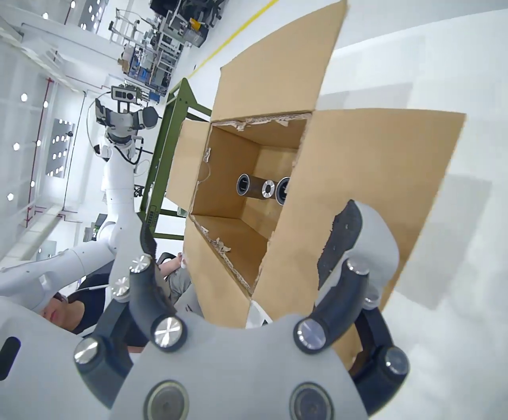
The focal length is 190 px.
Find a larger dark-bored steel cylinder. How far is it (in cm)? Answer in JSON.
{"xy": [253, 187], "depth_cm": 42.6}
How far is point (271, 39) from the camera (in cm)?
26.7
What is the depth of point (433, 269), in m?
0.209
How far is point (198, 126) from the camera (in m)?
0.467
